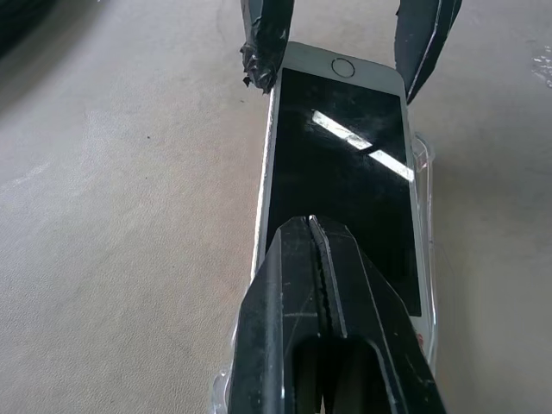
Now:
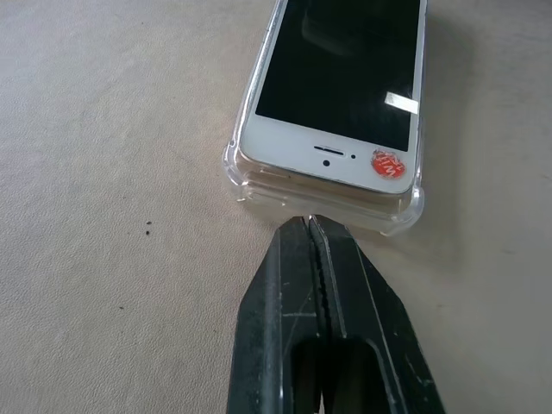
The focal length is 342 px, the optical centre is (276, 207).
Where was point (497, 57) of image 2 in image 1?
[543, 196]
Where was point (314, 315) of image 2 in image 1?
on the gripper
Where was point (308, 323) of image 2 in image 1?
on the gripper
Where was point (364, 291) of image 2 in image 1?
on the gripper
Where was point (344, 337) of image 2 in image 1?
on the gripper
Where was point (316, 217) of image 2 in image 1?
on the gripper
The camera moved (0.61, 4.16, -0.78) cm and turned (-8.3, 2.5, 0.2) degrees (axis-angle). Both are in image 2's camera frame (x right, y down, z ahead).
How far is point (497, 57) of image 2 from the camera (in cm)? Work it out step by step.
Match in image 1: (543, 196)
Lens distortion: small
With the camera's turn undone = (543, 196) rotated by (8.3, -2.5, -0.2) degrees = (523, 146)
Disparity in y = 146 - 57 = 89 px
Pixels from centre = 146 - 207 = -61 px
Depth = (focal length × move down - pixels from centre × move ahead) / disparity = (342 × 4.16 - (-61) × (-0.78)) / 89 = (1422.72 - 47.58) / 89 = 1375.14 / 89 = 15.5 cm
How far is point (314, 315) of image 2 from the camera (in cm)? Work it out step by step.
Match in image 1: it moves with the camera, so can't triangulate
Depth by eye ≈ 5.8 cm
